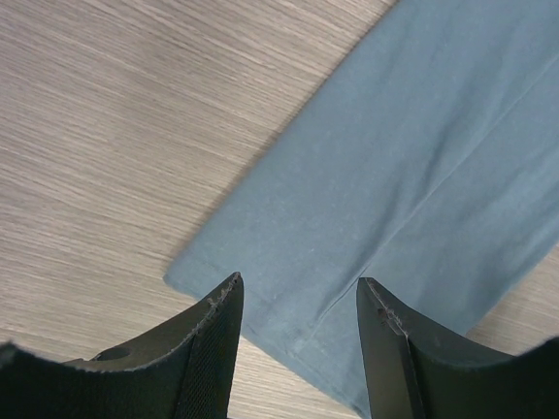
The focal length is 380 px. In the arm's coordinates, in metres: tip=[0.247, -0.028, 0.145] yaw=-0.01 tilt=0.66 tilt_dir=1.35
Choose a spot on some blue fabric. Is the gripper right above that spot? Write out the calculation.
Blue fabric: pixel (458, 143)
Spot straight below the gripper: (275, 217)
Gap right in the image: about 0.137 m
Gap up in the image: about 0.054 m
Image right, in the arm's axes = (cos(yaw), sin(yaw)) = (cos(-0.01), sin(-0.01)) = (1.000, -0.010)
Image up, in the arm's axes = (-sin(yaw), cos(yaw)) = (0.010, 1.000)
Move = gap right * image right + gap up * image up = 0.137 * (1.000, -0.010) + 0.054 * (0.010, 1.000) = (0.138, 0.053) m
Goal = tip + move = (0.247, -0.028) + (0.138, 0.053) = (0.385, 0.025) m
Length of the move = sqrt(0.138^2 + 0.053^2) = 0.148 m
Lined up (within 0.02 m)? 0.148 >= 0.02, so no
